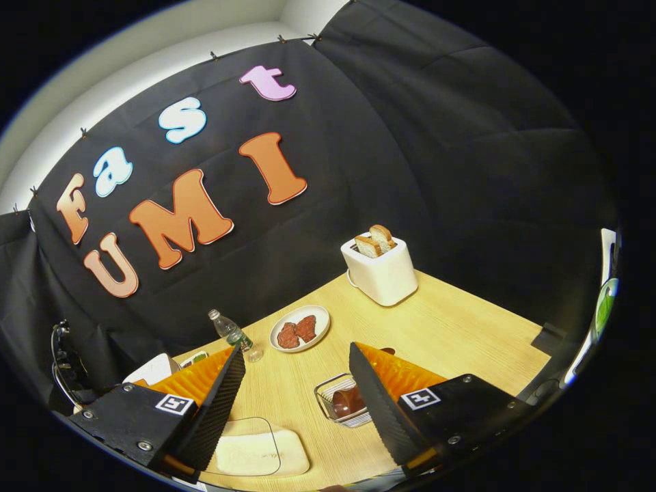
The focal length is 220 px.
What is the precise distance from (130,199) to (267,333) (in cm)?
78.5

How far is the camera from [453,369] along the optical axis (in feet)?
0.92

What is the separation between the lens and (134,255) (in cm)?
62.0

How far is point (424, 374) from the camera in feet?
0.30

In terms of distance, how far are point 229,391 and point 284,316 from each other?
61.8cm

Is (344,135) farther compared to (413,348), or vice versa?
(344,135)

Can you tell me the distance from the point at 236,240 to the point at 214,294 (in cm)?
26.7

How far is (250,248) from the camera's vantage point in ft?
2.54

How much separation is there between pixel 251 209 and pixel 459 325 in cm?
74.7

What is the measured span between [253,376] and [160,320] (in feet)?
1.93

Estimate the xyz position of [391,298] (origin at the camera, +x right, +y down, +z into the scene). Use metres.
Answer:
(0.162, 0.148, 0.524)

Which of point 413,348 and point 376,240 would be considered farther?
point 376,240

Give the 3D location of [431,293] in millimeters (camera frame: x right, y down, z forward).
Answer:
(268, 133, 506)

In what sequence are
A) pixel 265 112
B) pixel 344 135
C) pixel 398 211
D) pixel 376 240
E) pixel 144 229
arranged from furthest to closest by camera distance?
pixel 398 211, pixel 344 135, pixel 265 112, pixel 144 229, pixel 376 240

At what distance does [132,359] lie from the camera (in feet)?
2.15

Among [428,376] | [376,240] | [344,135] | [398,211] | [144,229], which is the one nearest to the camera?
[428,376]

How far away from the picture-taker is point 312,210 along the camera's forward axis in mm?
820

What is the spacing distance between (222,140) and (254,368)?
0.88 m

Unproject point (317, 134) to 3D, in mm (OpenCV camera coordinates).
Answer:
(-25, -498, 763)

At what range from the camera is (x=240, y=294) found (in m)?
0.80

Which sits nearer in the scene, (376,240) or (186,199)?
(376,240)

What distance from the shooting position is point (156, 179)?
599mm

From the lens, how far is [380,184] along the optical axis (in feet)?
2.89
